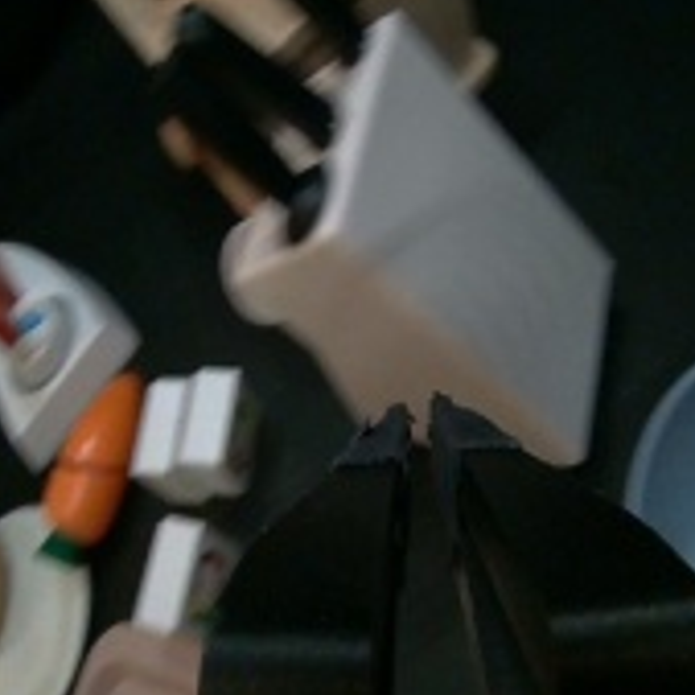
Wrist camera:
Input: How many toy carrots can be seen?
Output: Just one
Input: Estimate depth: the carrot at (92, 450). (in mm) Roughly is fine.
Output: 386
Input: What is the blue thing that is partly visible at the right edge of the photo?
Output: It is a rounded light blue object that looks like part of a plate or bowl.
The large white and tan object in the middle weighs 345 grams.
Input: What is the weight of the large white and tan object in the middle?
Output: The large white and tan object weighs 345 grams.
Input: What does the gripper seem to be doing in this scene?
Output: It seems to be reaching toward a large white and tan block-shaped object on a dark surface.
